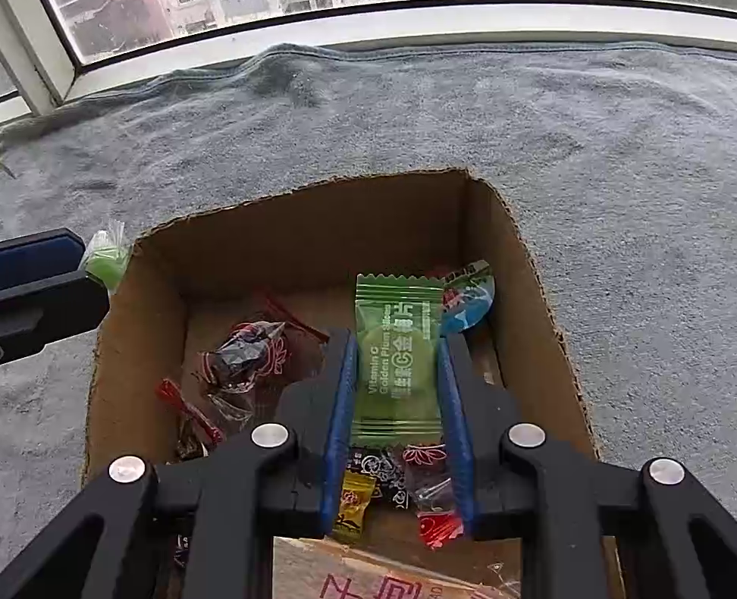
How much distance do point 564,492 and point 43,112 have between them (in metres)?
0.543

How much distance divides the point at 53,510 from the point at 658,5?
1.988ft

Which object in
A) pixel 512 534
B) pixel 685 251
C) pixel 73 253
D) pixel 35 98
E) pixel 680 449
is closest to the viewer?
pixel 512 534

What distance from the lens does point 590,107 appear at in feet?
0.934

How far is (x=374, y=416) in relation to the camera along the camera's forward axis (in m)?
0.122

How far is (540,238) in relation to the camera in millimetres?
240

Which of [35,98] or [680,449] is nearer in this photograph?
[680,449]

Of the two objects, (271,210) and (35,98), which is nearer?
(271,210)

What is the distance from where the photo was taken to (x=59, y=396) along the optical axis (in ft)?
0.770

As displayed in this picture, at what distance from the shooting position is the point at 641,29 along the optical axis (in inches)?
12.07

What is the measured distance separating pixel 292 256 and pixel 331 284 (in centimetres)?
2.7

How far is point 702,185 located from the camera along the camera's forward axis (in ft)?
0.778

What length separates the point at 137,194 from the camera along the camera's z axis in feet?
1.010

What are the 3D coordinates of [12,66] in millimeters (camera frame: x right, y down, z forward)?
(-365, -213, 323)

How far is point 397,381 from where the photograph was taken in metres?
0.123

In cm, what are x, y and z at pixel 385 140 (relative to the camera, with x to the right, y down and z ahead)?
(1.1, -10.4, 29.5)

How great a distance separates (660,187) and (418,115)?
171 millimetres

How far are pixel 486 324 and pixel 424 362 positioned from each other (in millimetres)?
97

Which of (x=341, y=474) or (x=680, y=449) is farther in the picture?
(x=680, y=449)

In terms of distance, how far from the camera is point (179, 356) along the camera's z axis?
22.8 cm

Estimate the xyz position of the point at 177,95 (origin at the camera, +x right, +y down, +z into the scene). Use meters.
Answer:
(-0.173, -0.175, 0.364)

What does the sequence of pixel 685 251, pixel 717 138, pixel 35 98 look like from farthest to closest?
pixel 35 98
pixel 717 138
pixel 685 251

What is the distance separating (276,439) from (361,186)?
0.444 feet
